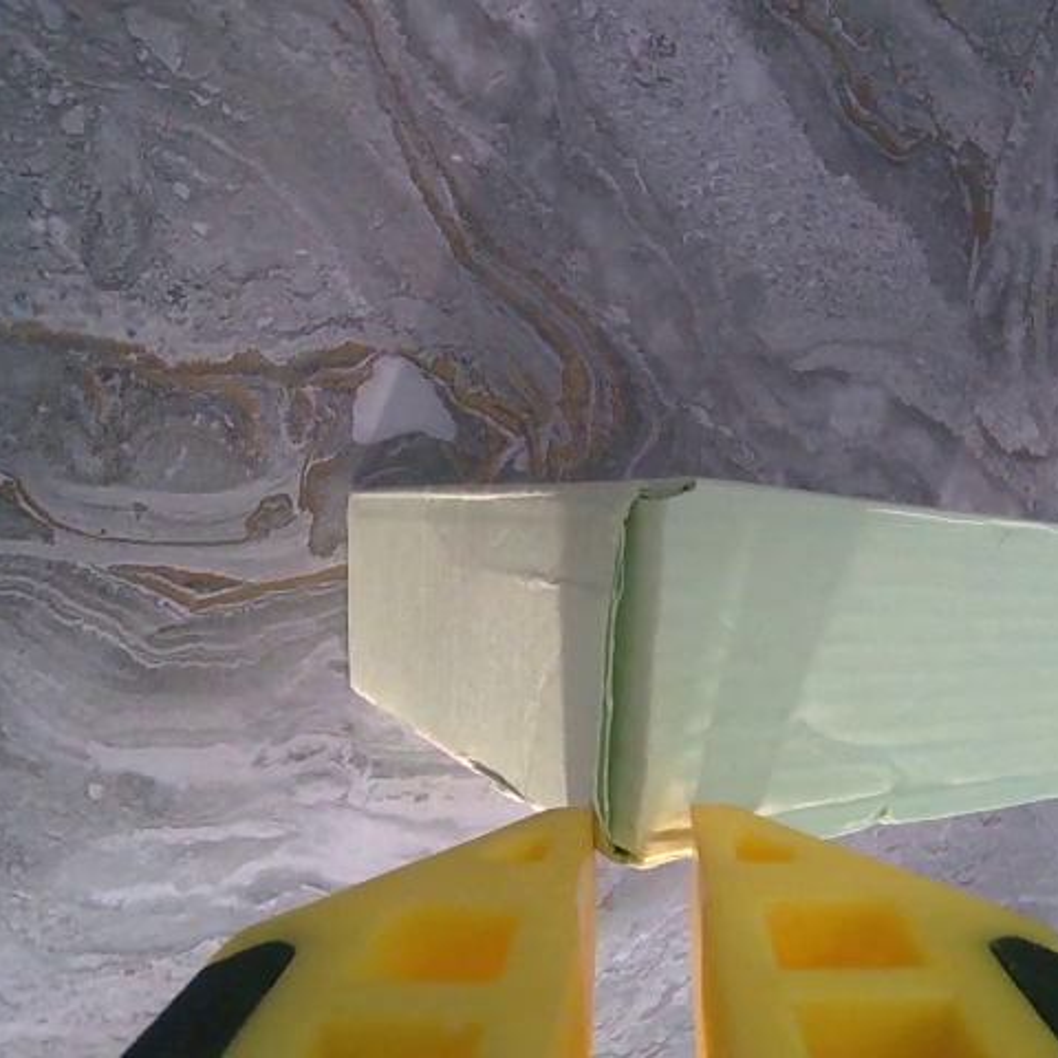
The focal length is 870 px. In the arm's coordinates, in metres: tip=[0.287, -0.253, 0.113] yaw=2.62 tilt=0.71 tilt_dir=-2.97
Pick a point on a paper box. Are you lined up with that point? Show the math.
Paper box: at (834, 662)
Going straight down, the gripper lands at: (618, 845)
Error right in the image ≈ 0.033 m
Error up in the image ≈ 0.018 m
Image right, in the arm's axes = (cos(yaw), sin(yaw)) = (cos(2.62), sin(2.62)) = (-0.867, 0.498)
Image up, in the arm's axes = (-sin(yaw), cos(yaw)) = (-0.498, -0.867)
Move = error right × image right + error up × image up = 0.033 × (-0.867, 0.498) + 0.018 × (-0.498, -0.867) = (-0.038, 0.001) m
Goal = tip + move = (0.287, -0.253) + (-0.038, 0.001) = (0.249, -0.252) m
Distance to move = √((-0.038)² + 0.001²) = 0.038 m
Lined up (within 0.02 m)? 0.038 ≥ 0.02, so no
